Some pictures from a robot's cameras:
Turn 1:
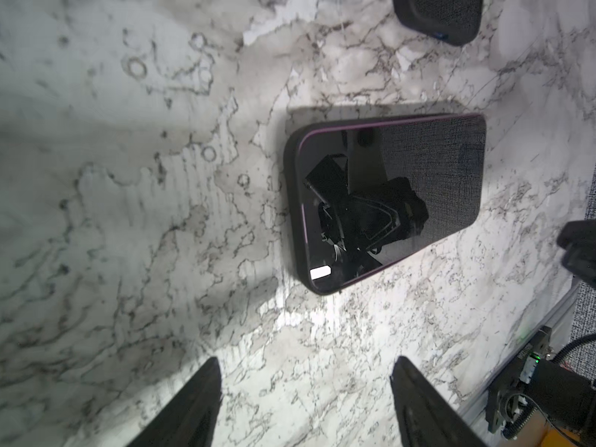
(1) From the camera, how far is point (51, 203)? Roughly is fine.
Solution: I'd estimate 8 cm.
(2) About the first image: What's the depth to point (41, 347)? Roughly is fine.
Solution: It's roughly 8 cm from the lens.
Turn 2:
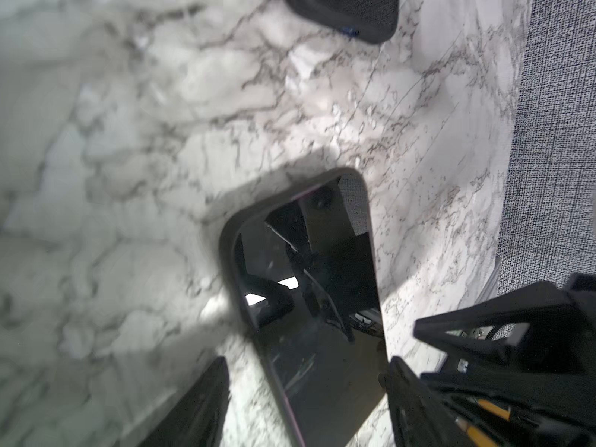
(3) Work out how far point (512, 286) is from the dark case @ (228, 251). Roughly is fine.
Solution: Around 71 cm.
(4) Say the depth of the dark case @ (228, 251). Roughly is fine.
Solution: 8 cm from the camera.
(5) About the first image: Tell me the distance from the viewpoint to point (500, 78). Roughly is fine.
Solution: Point (500, 78) sits about 20 cm away.
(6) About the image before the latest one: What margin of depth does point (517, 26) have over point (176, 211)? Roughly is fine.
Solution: Looks like 11 cm.
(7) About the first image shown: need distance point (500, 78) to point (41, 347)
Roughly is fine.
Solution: About 31 cm.
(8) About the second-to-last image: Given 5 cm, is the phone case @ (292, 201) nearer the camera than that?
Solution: No.
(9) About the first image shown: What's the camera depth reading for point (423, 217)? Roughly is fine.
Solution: I'd say 15 cm.
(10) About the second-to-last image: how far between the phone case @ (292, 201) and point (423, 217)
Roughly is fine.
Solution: They're about 9 cm apart.
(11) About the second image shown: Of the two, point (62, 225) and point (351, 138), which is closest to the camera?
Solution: The nearer one is point (62, 225).
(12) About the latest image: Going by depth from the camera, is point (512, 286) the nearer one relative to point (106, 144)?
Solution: No.
